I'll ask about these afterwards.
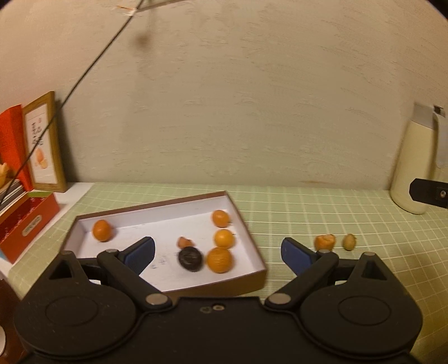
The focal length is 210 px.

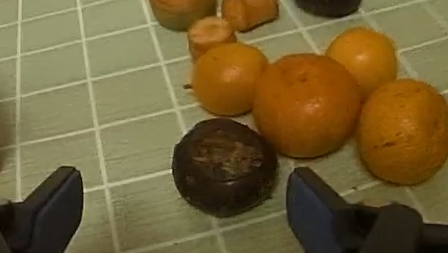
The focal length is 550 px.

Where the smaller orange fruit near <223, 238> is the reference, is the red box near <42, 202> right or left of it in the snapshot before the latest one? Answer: Left.
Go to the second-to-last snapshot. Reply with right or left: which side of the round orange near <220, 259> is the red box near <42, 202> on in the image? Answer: Left.
